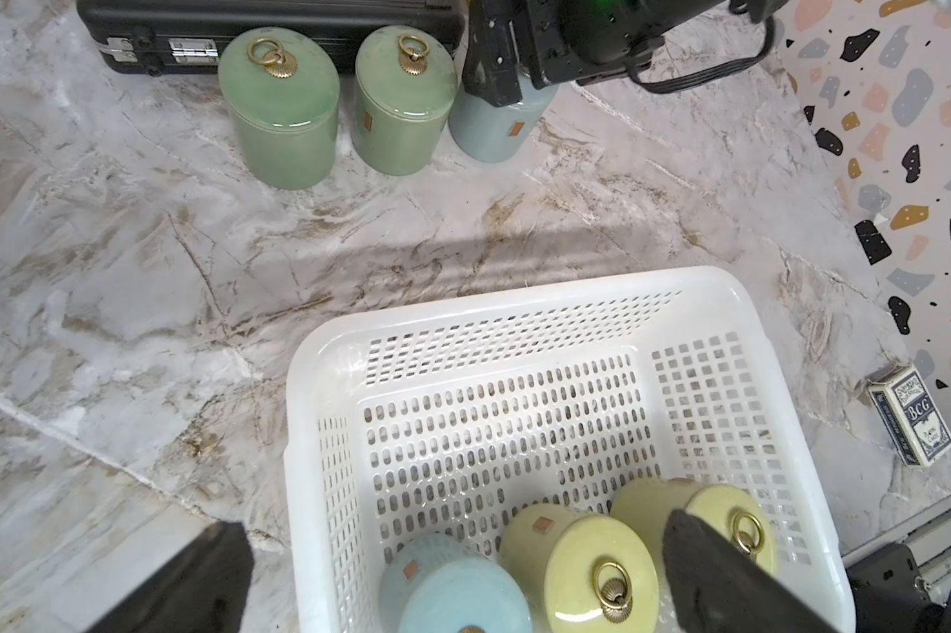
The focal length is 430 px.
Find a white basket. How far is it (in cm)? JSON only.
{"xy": [466, 409], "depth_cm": 35.8}
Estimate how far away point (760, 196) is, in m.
0.536
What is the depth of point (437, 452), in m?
0.343
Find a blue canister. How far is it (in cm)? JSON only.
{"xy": [453, 608], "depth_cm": 23.6}
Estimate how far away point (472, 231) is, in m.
0.410
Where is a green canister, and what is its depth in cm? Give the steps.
Position in the image: (277, 73)
Edges: (233, 124), (339, 88)
Size in pixels = sqrt((339 - 233)**2 + (124 - 88)**2) = 112 px
Real size ~ 7.5 cm
Depth = focal length * real size / size in pixels = 430 * 7.5 / 112 = 28.8 cm
